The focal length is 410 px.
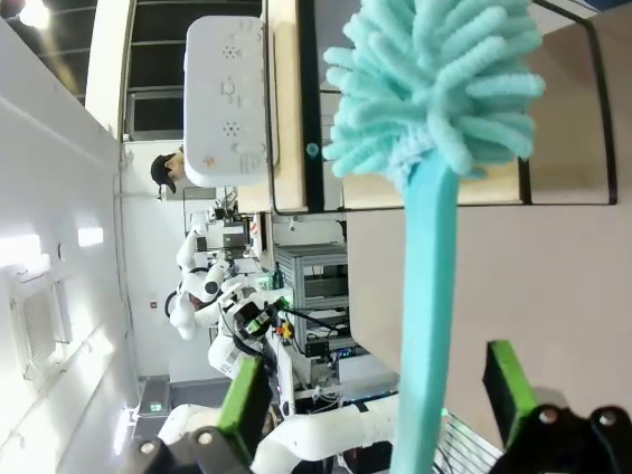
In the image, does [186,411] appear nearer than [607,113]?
No

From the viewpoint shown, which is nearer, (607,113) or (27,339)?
(607,113)

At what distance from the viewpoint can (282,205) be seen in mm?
244

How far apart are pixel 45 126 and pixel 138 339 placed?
11.514 ft

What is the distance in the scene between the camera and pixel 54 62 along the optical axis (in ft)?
12.66

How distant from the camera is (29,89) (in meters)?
2.18

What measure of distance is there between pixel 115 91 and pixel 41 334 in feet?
10.54

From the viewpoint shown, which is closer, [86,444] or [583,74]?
[583,74]

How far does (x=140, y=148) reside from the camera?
4.98 meters

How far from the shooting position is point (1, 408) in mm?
1599

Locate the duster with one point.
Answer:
(441, 66)

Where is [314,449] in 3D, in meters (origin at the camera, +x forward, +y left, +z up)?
(0.794, 0.004, -0.458)

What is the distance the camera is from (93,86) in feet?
13.88

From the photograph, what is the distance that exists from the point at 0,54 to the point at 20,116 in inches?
21.54

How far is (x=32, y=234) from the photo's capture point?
2.39 meters

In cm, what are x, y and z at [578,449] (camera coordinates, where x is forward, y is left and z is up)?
(7.4, -6.4, -5.2)

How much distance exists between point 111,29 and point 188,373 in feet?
15.87

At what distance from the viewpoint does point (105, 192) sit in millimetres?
4306
